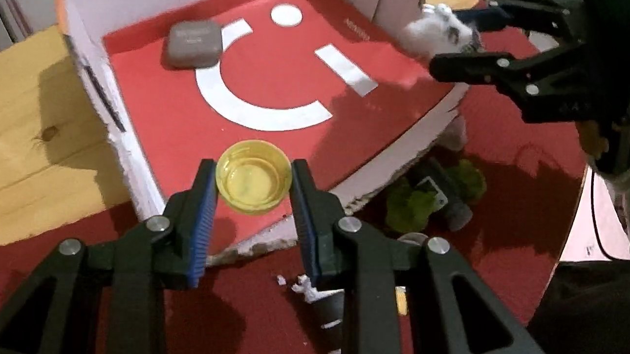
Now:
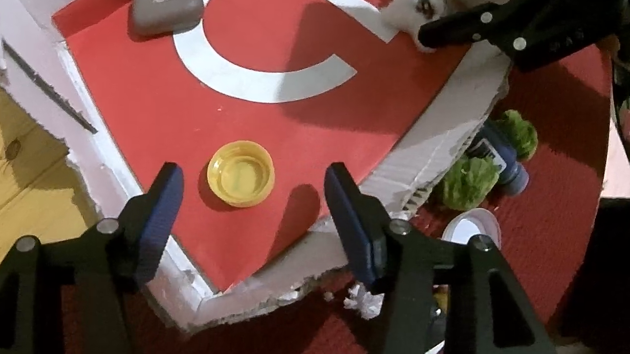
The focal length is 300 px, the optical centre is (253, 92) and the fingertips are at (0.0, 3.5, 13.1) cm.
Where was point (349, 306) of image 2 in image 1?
[297, 290]
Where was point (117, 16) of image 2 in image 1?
[153, 47]
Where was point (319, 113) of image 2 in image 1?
[297, 142]
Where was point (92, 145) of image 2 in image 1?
[122, 140]
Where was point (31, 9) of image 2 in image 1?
[88, 27]
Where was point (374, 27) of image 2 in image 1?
[354, 84]
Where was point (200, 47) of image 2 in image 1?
[215, 82]
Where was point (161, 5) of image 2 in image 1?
[190, 44]
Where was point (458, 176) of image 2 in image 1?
[400, 202]
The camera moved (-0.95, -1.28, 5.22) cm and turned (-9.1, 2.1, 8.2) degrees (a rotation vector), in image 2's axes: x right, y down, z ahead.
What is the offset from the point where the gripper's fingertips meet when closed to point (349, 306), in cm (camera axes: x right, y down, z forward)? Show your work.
Match in image 1: (297, 290)
Lens distortion: too large to triangulate
Estimated depth ≈ 10.4 cm
Right of the camera ≈ 4.3 cm
Down from the camera ≈ 9.6 cm
Offset = (right, down, depth) - fingertips = (4.3, 9.6, 10.4) - (0.0, 3.5, 13.1) = (4.3, 6.1, -2.7) cm
If I closed now, would that point be between the fingertips? no
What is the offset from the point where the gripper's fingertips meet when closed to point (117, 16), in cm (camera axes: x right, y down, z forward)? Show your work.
Match in image 1: (153, 47)
Lens distortion: too large to triangulate
Estimated depth ≈ 19.3 cm
Right of the camera ≈ -9.6 cm
Down from the camera ≈ -5.4 cm
Offset = (right, down, depth) - fingertips = (-9.6, -5.4, 19.3) - (0.0, 3.5, 13.1) = (-9.6, -8.9, 6.2) cm
If I closed now, would that point be between the fingertips? no
